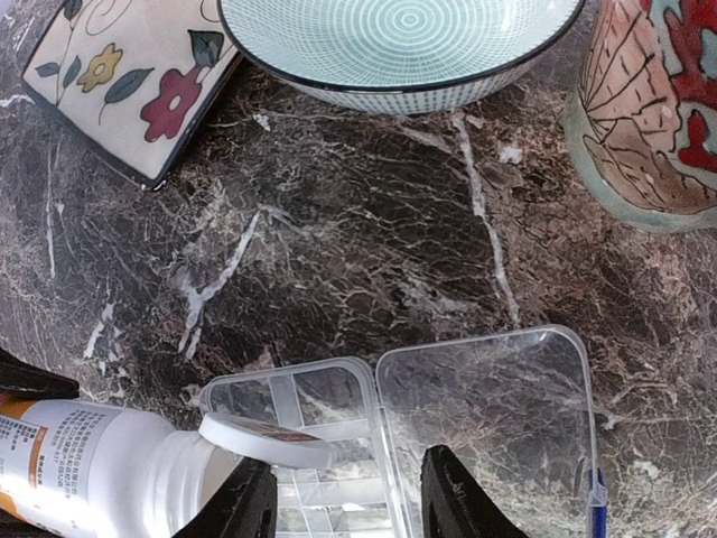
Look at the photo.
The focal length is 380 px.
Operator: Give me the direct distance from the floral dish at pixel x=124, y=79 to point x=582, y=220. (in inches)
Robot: I'd say 8.8 inches.
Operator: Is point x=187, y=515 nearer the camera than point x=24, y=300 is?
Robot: Yes
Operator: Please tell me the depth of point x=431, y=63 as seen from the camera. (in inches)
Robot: I'd estimate 4.8 inches.
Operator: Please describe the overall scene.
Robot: A dark, marbled surface with pale veins holds a clear plastic organiser, a bowl, a floral-patterned item and a decorated cup-like vessel. A white bottle with printed labelling lies at the lower left, near the dark fingers of a gripper.
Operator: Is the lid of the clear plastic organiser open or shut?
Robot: The lid of the clear plastic organiser is open.
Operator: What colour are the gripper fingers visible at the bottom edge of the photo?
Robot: The gripper fingers are black.
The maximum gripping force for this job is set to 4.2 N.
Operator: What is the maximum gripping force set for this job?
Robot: 4.2 N
